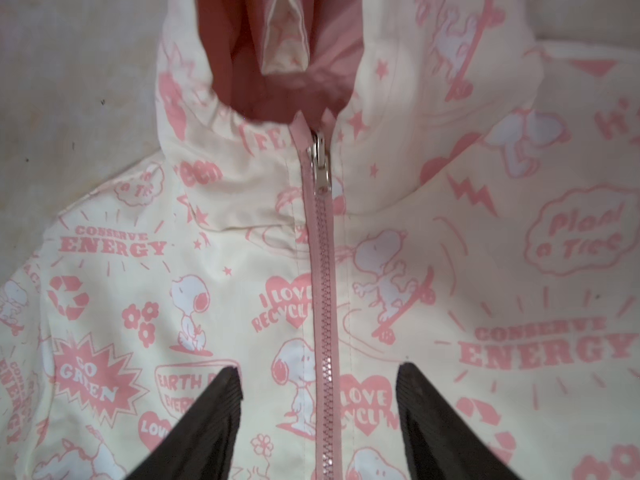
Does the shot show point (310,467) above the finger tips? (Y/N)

N

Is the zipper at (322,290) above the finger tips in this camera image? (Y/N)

Y

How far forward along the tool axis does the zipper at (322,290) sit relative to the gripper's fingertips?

Around 6.5 cm

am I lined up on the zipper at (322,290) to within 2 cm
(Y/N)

Y

